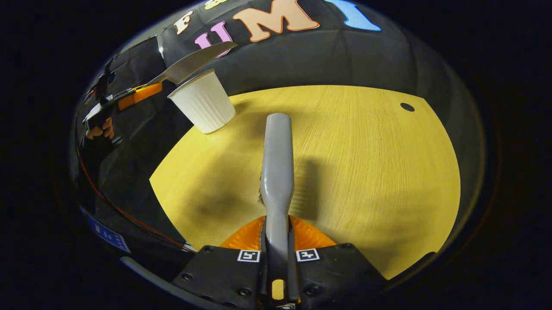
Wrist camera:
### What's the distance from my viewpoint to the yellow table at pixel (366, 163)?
16.4 centimetres.

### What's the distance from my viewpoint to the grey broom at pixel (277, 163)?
11.5 centimetres.

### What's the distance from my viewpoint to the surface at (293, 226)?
10.2 centimetres.

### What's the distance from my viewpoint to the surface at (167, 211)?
20.7 centimetres.

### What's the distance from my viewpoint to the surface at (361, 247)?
10.0 centimetres.

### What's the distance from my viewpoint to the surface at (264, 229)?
9.7 centimetres.

